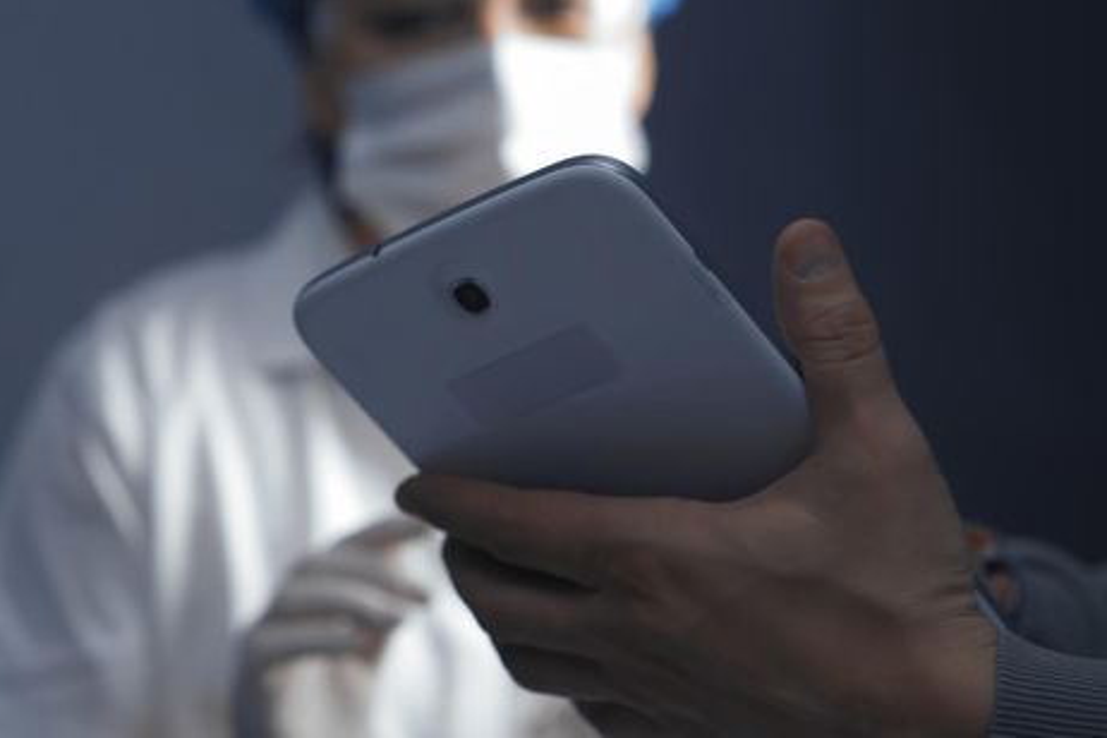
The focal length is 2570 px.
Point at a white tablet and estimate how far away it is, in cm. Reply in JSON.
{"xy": [559, 343], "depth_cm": 80.9}
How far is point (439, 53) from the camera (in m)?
1.244
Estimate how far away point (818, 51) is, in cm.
156.8
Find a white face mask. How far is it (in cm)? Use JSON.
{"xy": [487, 118], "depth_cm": 121.9}
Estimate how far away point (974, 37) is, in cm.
153.7
